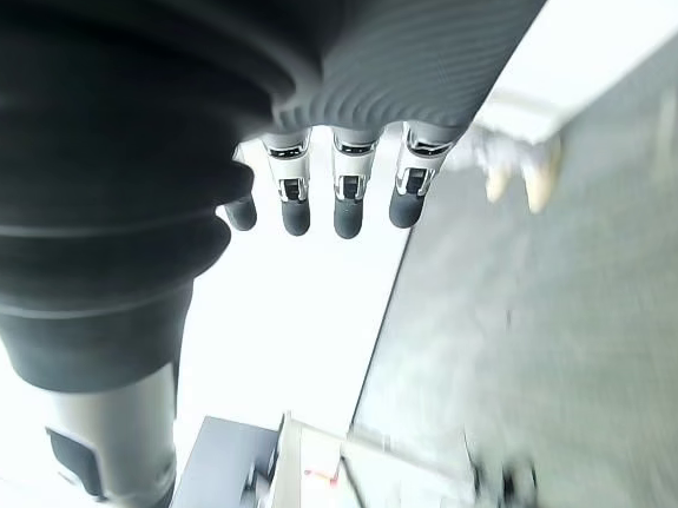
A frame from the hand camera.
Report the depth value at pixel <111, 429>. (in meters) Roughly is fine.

0.06 meters

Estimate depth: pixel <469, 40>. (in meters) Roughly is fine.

0.07 meters

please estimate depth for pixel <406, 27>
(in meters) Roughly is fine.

0.07 meters

